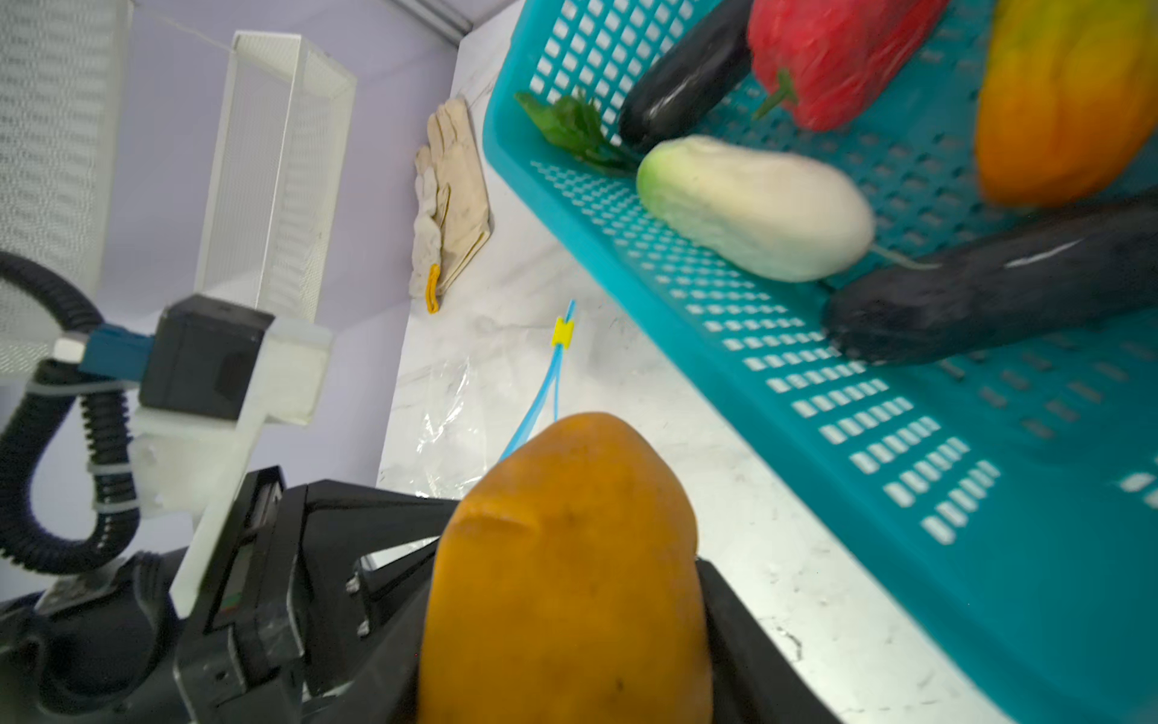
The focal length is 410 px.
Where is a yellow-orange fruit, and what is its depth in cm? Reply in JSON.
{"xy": [564, 551], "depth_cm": 6.6}
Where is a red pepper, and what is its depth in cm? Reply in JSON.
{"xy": [834, 56], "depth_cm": 17.1}
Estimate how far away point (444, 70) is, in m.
0.60
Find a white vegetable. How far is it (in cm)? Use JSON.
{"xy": [751, 207], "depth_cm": 19.1}
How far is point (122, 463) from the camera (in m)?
0.13
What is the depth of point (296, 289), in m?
0.42
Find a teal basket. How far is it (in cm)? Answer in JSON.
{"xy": [877, 451], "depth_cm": 12.7}
